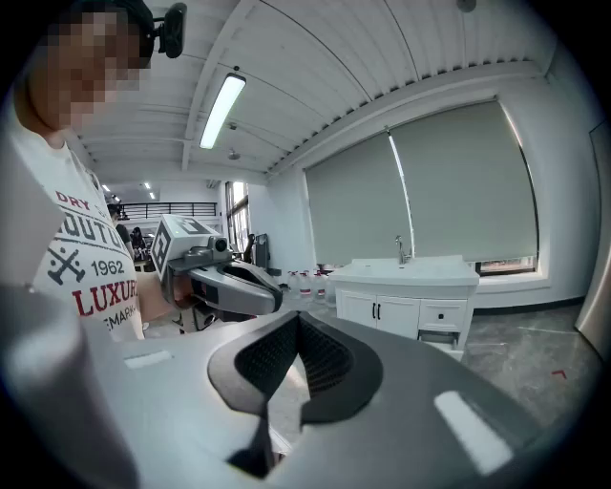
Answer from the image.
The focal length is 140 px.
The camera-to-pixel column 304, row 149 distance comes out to 8.1 feet.
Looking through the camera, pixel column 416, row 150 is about 4.8 feet away.
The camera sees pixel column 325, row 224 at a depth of 8.8 feet.
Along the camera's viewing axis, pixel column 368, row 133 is 6.0 feet out.
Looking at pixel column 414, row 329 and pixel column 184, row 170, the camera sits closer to pixel column 414, row 329.
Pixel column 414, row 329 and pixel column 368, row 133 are 8.3 feet apart.
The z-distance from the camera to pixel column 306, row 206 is 9.5 feet.
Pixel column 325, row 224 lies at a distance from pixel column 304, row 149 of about 4.9 feet.
